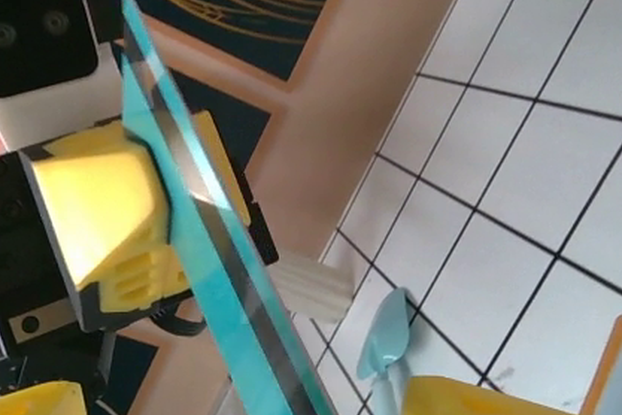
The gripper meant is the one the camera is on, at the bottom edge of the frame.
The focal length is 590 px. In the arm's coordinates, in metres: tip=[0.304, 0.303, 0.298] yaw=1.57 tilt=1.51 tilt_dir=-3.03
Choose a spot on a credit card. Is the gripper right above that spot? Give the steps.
Credit card: pixel (231, 291)
Where the gripper would land: right of the image
Offset right in the image ≈ 0.009 m (as if seen from straight overhead; perspective puts the point's pixel left of the landing spot)
Offset up in the image ≈ 0.016 m
Image right, in the arm's axes = (cos(yaw), sin(yaw)) = (cos(1.57), sin(1.57)) = (0.001, 1.000)
Image up, in the arm's axes = (-sin(yaw), cos(yaw)) = (-1.000, 0.001)
Move = offset right · image right + offset up · image up = 0.009 · (0.001, 1.000) + 0.016 · (-1.000, 0.001) = (-0.016, 0.009) m
Goal = tip + move = (0.304, 0.303) + (-0.016, 0.009) = (0.288, 0.312) m
Distance to move = √((-0.016)² + 0.009²) = 0.018 m
Lined up (within 0.02 m)? 0.018 < 0.02, so yes
